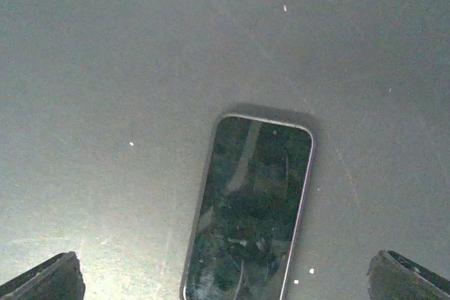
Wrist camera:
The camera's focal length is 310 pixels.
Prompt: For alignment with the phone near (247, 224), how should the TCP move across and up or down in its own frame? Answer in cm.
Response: 1.8cm to the right, 7.3cm down.

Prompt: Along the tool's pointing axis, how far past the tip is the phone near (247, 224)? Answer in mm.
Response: 117mm.

